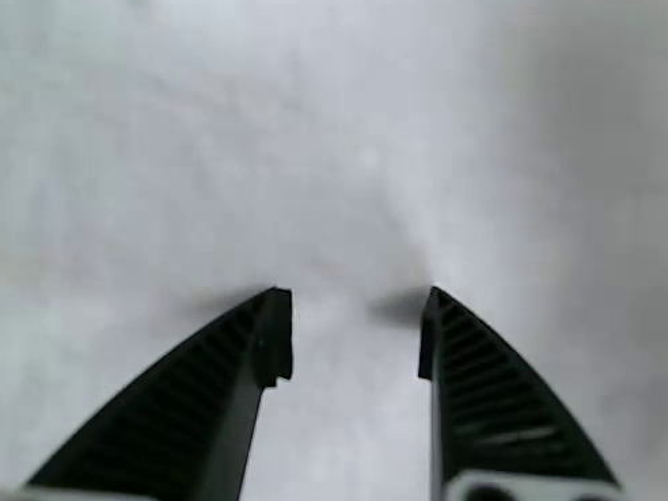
Determine whether the bare white table at 159,99 is positioned at a distance of less than 20 centimetres from the camera.
Yes.
Which one is less deep in the scene, point 632,397 or point 564,462?
Point 564,462.
From where this photo was taken, how far away is point 596,346? A rough figure will do. Say it as you would aloud.
Fourteen centimetres.
What's the depth of point 103,126 in this frame? A rough figure will do. Say it as you would aloud.
Twelve centimetres.
Range to point 341,262? A rough figure will do. Say it as you would aloud.
Thirteen centimetres.
Estimate how far from the lens point 455,41 is. A rough figure will do. Say it as you would aloud.
Twelve centimetres.
Report the depth value at point 471,173. A rough figure will do. Say it as you would aloud.
Thirteen centimetres.
